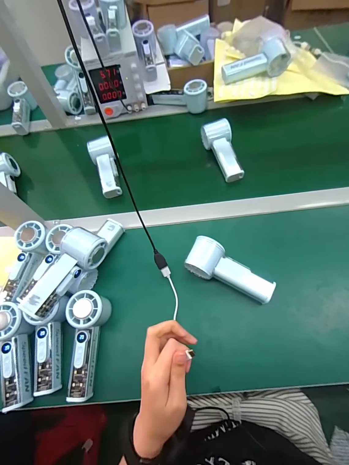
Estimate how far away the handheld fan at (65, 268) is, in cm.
38.5
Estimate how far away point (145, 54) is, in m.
0.600
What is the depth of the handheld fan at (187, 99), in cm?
62.1
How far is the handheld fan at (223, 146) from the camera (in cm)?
54.7
